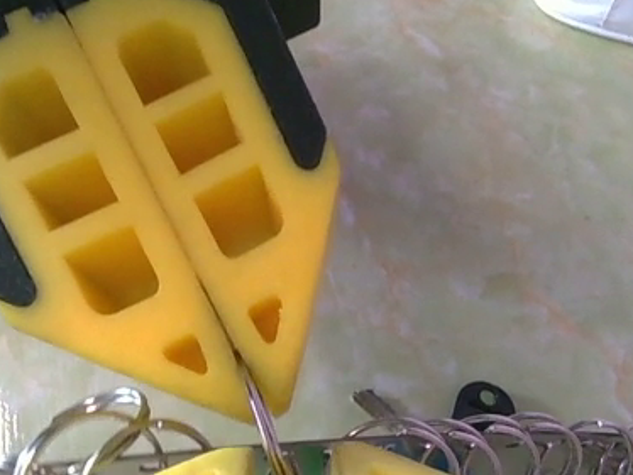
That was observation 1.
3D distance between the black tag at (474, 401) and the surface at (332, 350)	0.06 m.
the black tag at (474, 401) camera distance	0.25 m.
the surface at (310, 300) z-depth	0.09 m.
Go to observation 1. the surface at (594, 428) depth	0.23 m.
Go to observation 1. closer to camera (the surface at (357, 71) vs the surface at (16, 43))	The surface at (16, 43).
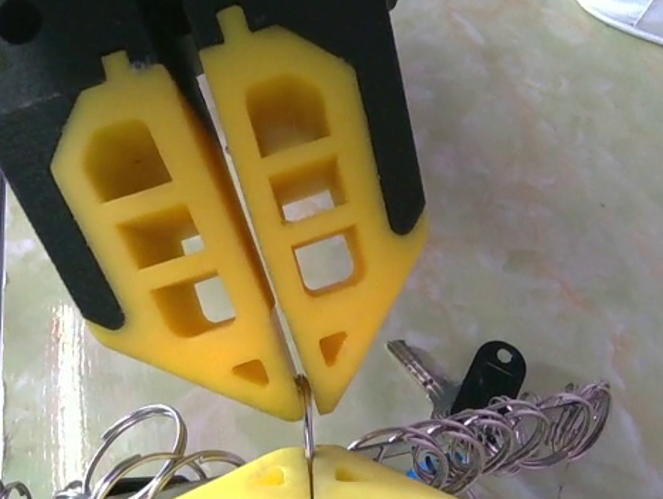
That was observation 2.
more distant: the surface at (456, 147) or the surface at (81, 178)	The surface at (456, 147).
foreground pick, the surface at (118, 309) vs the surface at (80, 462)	The surface at (118, 309).
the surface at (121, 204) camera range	0.08 m.
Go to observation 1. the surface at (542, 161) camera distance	0.32 m.
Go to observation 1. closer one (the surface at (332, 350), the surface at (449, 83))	The surface at (332, 350).
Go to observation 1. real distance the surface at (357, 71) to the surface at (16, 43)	0.28 m.
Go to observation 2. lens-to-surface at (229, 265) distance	0.08 m.
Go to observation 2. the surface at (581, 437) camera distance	0.22 m.
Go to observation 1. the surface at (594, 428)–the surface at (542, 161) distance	0.13 m.
